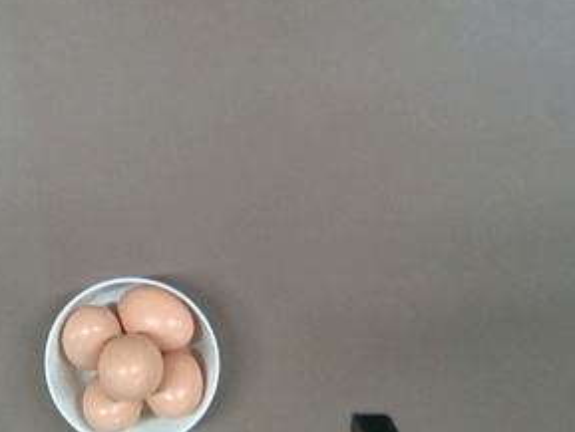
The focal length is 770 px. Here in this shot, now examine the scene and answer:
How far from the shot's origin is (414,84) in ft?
1.874

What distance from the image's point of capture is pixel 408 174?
1.899 feet

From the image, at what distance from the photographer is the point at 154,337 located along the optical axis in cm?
52.7

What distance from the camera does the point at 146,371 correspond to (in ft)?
1.656

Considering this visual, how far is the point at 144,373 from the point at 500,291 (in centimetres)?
26.9

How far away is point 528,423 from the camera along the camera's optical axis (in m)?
0.612

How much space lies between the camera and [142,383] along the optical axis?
19.85 inches

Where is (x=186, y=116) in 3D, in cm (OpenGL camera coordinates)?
(-7.4, 7.2, -55.3)

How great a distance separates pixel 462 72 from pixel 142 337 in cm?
29.7

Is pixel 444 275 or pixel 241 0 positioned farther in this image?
pixel 444 275

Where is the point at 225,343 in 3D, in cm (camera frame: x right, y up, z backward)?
(-4.7, -9.3, -57.7)

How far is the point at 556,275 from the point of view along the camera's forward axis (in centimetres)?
60.2

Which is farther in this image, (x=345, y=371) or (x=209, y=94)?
(x=345, y=371)

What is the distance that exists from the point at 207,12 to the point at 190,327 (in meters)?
0.223

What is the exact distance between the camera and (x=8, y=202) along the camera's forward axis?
21.43 inches

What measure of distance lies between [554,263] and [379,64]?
7.70 inches

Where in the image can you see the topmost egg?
[128, 363]
